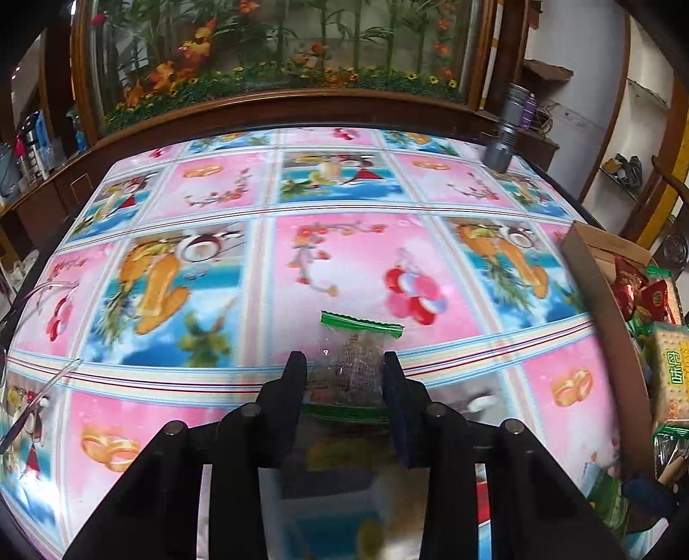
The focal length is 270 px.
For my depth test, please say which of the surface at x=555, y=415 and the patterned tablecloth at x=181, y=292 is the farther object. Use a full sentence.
Of the surface at x=555, y=415 and the patterned tablecloth at x=181, y=292, the one with the larger depth is the patterned tablecloth at x=181, y=292.
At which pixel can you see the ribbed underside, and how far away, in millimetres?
The camera can't see the ribbed underside from here.
